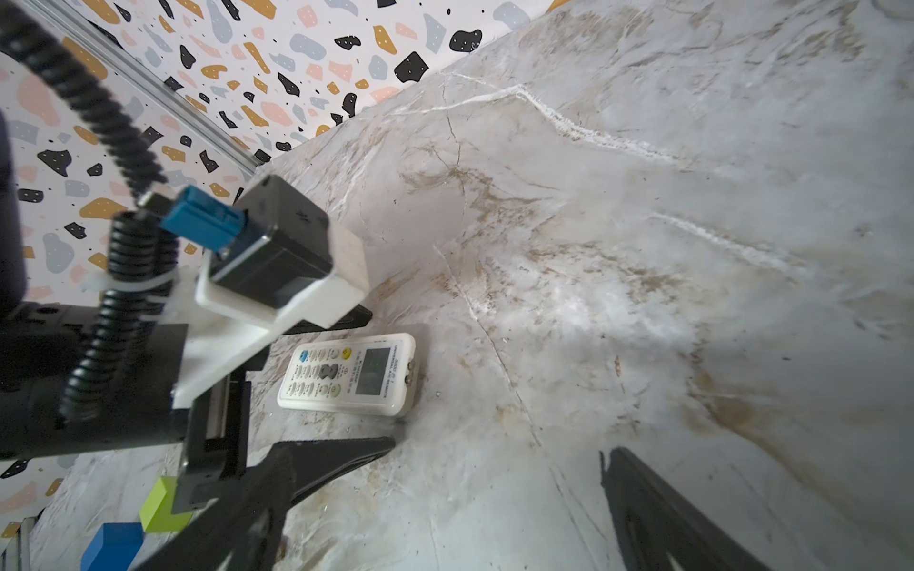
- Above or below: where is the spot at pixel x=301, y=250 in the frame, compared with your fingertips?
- The spot at pixel x=301, y=250 appears above the fingertips in the frame.
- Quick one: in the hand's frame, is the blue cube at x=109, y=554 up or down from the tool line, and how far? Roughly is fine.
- The gripper's vertical error to the blue cube at x=109, y=554, expressed in its own frame, is 25 centimeters down.
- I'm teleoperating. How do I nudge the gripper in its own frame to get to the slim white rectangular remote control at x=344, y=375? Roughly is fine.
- In the end effector's own frame, reaching the slim white rectangular remote control at x=344, y=375 takes a move of 7 centimeters to the left, 7 centimeters down and 11 centimeters forward.
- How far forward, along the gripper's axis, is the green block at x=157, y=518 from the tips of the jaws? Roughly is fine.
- I'd say 10 centimeters.
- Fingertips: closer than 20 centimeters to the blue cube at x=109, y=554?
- No.
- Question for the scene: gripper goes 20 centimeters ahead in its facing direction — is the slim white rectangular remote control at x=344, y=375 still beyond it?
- No.
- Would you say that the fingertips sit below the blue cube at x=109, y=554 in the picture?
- No.
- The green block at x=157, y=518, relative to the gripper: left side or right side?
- My answer: left.
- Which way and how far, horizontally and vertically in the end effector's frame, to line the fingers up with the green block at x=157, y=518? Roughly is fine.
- The alignment correction needed for the green block at x=157, y=518 in the gripper's frame is 24 centimeters to the left and 20 centimeters down.
